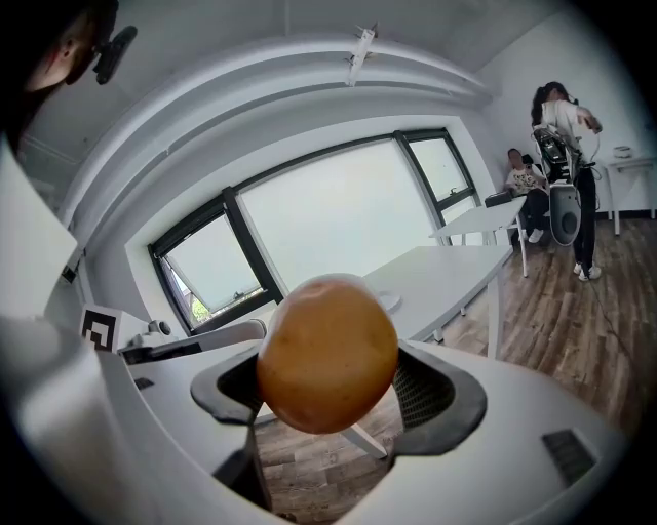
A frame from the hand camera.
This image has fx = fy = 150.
Operator: Say the depth of the food at pixel (325, 353). (in centimetres)
Robot: Looks like 6.5 cm.
Operator: Camera distance of pixel (343, 389)? (in centimetres)
Robot: About 6.1 cm from the camera.
Operator: Has pixel (387, 270) got more than 130 cm of space between it and the camera?
Robot: No
